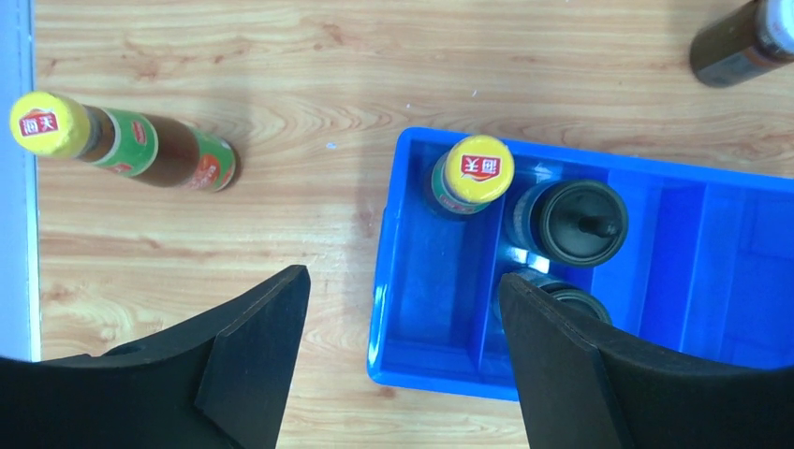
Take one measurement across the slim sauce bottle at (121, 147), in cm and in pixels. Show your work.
Physical size ≈ 3.9 cm
Endpoints: (116, 173), (129, 111)
Size in pixels = √((129 - 116)² + (173 - 111)²) = 63 px
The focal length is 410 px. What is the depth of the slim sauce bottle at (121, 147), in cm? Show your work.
Distance = focal length · physical size / size in pixels = 410 · 3.9 / 63 = 25.4 cm
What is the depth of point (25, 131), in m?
0.199
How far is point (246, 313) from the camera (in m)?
0.098
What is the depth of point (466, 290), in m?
0.391
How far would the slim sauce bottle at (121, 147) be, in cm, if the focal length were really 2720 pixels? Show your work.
Distance = focal length · physical size / size in pixels = 2720 · 3.9 / 63 = 168.4 cm
